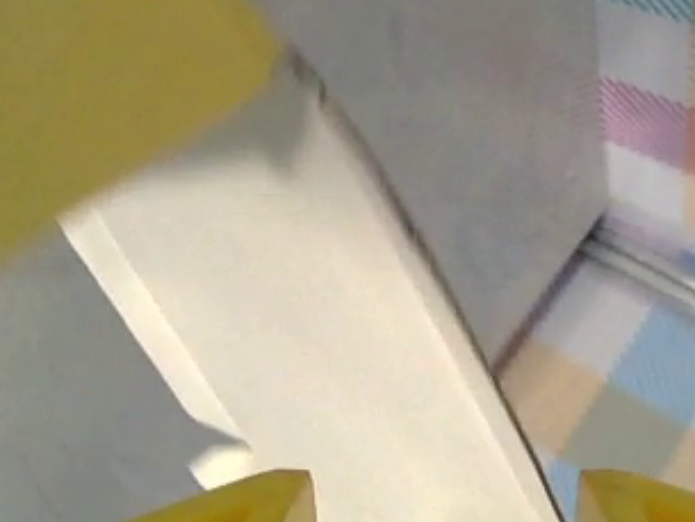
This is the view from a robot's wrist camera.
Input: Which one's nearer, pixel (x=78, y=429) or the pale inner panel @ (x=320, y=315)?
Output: the pale inner panel @ (x=320, y=315)
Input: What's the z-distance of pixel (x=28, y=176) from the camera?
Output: The depth is 12 centimeters.
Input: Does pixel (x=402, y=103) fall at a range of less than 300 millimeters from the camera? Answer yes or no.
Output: no
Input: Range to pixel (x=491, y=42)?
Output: Pixel (x=491, y=42) sits about 55 centimeters away.
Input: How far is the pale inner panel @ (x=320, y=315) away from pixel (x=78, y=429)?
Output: Around 27 centimeters.
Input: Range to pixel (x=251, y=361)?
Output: The depth is 26 centimeters.
